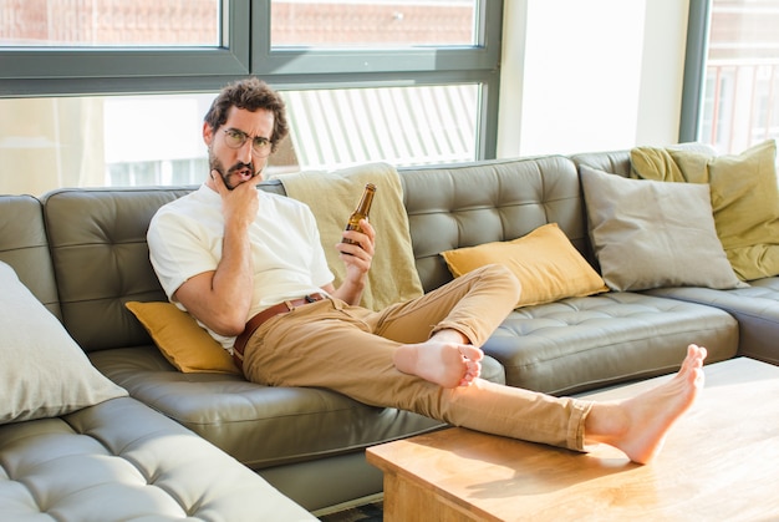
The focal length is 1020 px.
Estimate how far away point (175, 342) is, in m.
2.799
